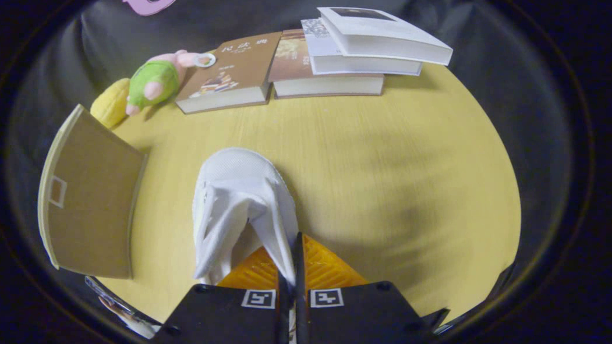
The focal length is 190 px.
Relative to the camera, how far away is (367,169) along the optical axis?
8.16 inches

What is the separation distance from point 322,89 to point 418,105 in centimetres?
15.1

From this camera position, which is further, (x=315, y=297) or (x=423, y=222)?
(x=423, y=222)

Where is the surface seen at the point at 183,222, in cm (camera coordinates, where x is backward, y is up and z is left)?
(-20.0, -7.6, 15.4)

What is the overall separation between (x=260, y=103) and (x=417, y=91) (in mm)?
262

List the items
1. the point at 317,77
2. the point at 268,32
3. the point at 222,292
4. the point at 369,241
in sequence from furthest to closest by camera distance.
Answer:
the point at 268,32
the point at 317,77
the point at 369,241
the point at 222,292

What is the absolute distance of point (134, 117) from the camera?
1.043 ft

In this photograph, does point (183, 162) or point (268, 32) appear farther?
point (268, 32)

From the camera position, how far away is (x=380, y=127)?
0.756 ft

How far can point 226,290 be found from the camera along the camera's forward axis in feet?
0.22

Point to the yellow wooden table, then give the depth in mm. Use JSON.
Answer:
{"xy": [400, 182], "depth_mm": 196}

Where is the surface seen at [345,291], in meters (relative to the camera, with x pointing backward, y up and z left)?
(-0.069, -0.061, -0.018)

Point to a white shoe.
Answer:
(243,205)

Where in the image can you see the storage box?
(91, 205)

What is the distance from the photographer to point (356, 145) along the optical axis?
222mm

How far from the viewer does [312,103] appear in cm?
25.8

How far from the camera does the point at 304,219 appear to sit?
0.19 meters

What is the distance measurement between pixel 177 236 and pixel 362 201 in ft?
0.76

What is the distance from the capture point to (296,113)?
25.3 centimetres

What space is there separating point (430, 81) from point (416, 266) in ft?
1.15
